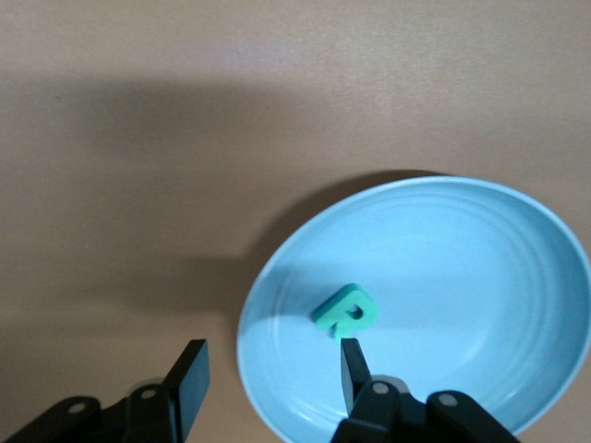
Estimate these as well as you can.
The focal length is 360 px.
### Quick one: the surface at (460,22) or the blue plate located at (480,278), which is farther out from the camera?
the blue plate located at (480,278)

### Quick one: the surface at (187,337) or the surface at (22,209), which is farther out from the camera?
the surface at (187,337)

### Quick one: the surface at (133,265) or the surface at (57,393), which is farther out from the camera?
the surface at (57,393)

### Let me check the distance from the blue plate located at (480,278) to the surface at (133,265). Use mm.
approximately 197 mm

